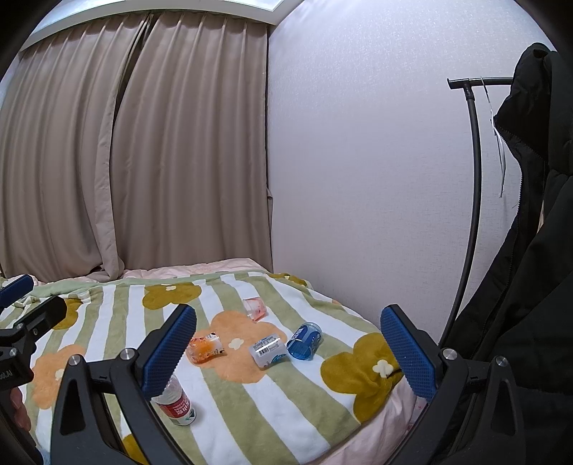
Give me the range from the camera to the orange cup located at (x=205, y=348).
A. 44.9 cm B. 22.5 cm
A. 44.9 cm
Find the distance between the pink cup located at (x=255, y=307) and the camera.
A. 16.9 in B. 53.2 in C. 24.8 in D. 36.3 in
C. 24.8 in
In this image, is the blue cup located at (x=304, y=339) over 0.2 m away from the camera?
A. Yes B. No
A. Yes
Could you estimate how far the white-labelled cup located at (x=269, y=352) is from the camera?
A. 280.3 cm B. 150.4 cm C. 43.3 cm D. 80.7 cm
C. 43.3 cm
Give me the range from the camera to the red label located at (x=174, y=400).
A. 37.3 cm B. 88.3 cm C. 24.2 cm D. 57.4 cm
C. 24.2 cm
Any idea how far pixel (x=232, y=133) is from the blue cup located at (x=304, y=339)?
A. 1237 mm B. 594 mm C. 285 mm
A. 1237 mm
